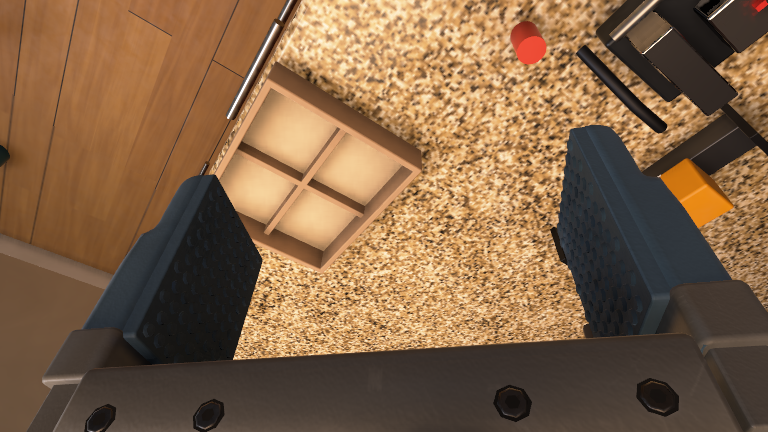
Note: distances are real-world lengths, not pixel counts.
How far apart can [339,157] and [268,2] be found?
38.79 inches

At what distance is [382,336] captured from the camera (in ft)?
2.666

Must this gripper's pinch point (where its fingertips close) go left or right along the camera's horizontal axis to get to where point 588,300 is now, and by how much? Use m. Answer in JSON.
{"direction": "right", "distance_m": 0.048}

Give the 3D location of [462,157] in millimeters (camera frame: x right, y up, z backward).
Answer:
(94, 70, -532)

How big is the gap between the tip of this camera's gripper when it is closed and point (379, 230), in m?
0.492

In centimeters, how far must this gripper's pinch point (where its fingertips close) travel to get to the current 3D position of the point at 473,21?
35.3

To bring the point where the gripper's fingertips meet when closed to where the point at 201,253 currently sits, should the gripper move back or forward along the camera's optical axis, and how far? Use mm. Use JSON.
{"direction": "back", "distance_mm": 18}

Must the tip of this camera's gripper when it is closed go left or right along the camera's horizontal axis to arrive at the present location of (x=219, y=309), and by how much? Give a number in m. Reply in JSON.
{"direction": "left", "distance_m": 0.047}

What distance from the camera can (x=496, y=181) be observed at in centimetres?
55.5

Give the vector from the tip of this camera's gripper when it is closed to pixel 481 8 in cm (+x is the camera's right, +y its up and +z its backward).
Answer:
(8.8, 18.9, -28.3)

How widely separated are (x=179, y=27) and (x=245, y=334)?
1.024 metres

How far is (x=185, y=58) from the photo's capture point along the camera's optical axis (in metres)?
1.426

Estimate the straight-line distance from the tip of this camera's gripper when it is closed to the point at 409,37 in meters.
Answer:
0.349

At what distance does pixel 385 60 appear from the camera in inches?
17.81

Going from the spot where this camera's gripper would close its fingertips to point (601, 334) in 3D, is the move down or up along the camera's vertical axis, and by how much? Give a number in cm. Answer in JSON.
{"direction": "down", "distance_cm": 3.1}

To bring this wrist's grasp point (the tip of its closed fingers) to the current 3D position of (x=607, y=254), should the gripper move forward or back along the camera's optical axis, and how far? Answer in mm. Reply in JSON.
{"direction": "back", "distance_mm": 38}

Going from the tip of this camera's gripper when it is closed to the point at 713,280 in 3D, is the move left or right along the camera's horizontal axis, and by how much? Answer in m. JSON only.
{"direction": "right", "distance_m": 0.051}

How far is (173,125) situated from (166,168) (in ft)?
0.713

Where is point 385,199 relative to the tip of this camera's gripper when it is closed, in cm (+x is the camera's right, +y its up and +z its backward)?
(-0.1, 1.6, -40.4)

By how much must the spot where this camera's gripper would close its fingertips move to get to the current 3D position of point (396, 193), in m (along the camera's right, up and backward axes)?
(0.012, 0.023, -0.393)
